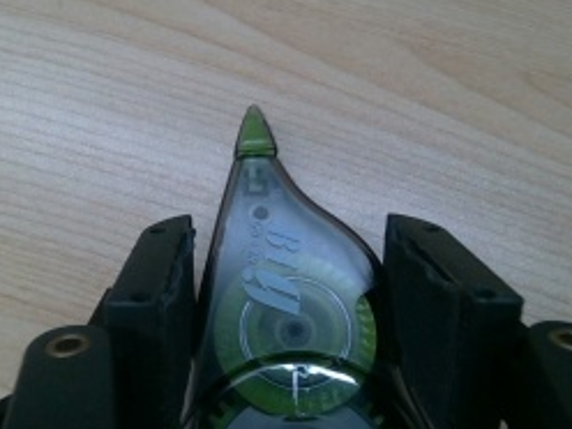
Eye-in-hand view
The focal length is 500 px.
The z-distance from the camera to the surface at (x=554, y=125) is 5.2 inches.
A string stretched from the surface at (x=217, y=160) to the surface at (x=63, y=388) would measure 3.0 inches.
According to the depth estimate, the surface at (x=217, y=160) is 4.8 inches from the camera.
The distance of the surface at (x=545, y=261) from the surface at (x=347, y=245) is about 2.3 inches.
